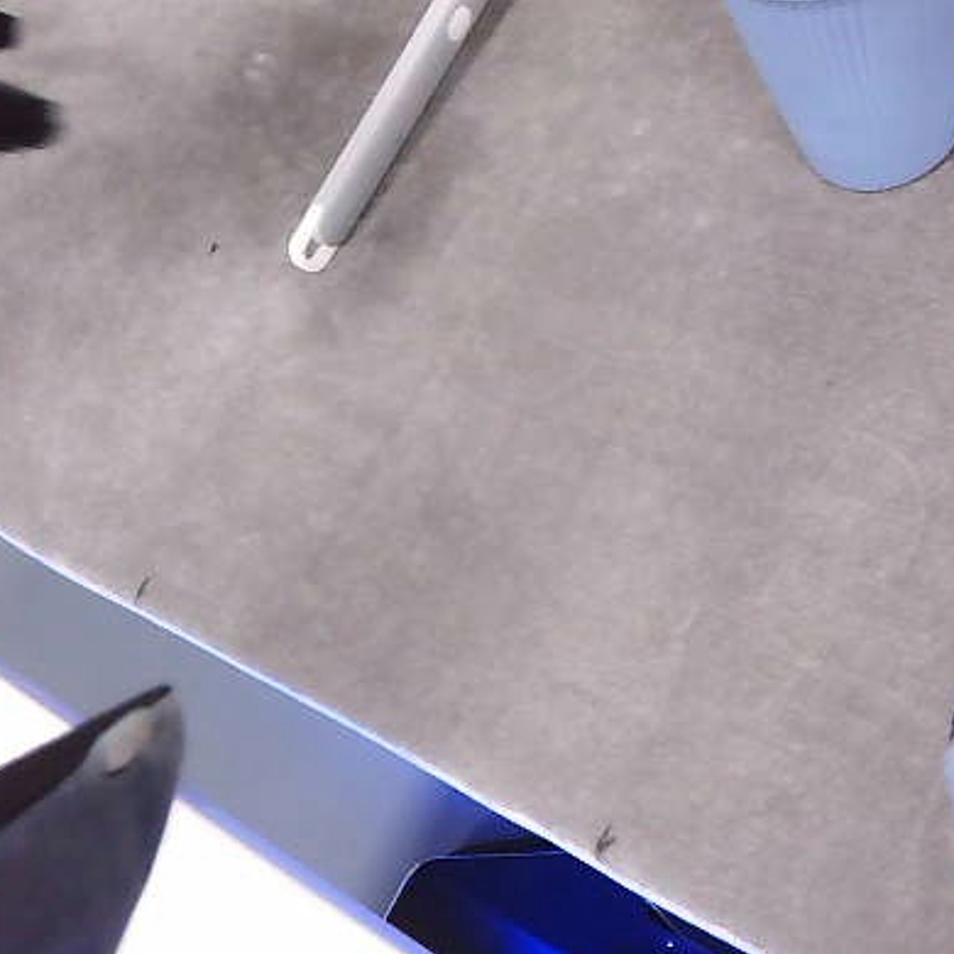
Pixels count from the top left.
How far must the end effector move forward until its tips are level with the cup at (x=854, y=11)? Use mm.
204 millimeters.
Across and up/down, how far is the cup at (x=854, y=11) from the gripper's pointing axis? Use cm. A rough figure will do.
7 centimeters to the right / 9 centimeters up.
